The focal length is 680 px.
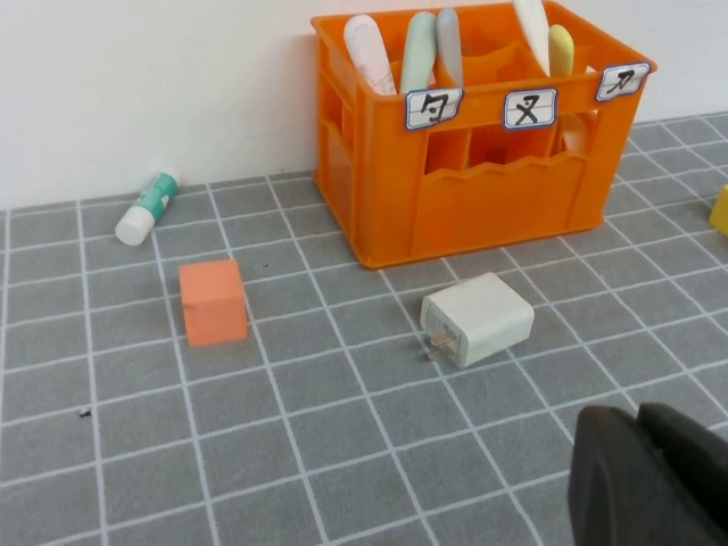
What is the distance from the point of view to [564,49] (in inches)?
17.19

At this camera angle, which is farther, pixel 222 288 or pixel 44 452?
pixel 222 288

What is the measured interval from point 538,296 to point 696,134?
1.112 ft

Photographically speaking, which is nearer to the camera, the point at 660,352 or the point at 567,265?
the point at 660,352

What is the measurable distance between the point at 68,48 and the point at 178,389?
252mm

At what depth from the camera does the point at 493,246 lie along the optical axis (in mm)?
518

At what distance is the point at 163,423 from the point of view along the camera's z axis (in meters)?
0.38

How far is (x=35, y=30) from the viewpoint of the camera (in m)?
0.46

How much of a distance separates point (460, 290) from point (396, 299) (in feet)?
0.17

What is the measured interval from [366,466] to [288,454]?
0.04 m

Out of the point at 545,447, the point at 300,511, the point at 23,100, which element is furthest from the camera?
the point at 23,100

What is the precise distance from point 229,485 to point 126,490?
0.165 feet

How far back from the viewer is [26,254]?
19.36 inches

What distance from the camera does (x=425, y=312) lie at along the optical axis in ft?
1.43

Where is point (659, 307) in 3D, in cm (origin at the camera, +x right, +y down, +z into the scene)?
(20.6, 1.8, 47.7)

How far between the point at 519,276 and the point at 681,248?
0.460 feet

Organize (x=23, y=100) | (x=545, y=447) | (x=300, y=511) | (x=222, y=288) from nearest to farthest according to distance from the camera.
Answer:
(x=300, y=511)
(x=545, y=447)
(x=222, y=288)
(x=23, y=100)

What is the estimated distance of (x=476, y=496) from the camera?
0.35m

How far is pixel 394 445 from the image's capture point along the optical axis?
37.4 cm

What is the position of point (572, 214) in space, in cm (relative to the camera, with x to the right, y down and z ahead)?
(16.0, -5.0, 52.0)

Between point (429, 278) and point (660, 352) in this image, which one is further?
point (429, 278)

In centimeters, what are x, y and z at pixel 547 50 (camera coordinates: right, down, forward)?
(12.7, -15.6, 46.7)

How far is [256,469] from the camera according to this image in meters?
0.36
